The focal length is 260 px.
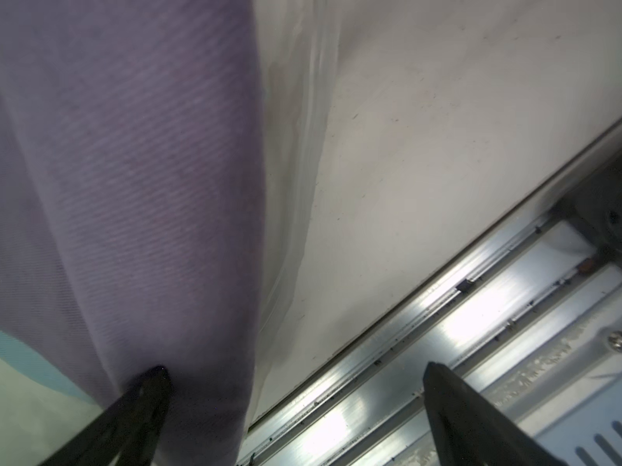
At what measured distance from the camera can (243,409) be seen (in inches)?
4.25

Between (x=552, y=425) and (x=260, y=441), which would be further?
(x=260, y=441)

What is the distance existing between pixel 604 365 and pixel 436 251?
97 mm

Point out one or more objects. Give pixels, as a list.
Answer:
- purple trousers [125,181]

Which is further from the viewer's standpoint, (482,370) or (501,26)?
(501,26)

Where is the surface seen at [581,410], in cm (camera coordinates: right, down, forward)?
(14.4, 8.9, 14.6)

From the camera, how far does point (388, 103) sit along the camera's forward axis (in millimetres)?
190

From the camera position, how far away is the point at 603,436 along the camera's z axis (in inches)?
5.61

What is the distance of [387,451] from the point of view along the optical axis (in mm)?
163

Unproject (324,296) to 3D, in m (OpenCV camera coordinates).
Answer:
(0.009, 0.042, 0.183)

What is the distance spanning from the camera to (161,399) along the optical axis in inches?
3.37

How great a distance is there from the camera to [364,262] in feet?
0.592

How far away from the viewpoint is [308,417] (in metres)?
0.176

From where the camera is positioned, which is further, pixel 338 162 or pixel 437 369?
pixel 338 162

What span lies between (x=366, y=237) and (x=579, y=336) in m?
0.125

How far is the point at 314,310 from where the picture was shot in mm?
183

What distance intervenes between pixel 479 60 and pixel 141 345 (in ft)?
0.795

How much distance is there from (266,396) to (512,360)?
155 millimetres
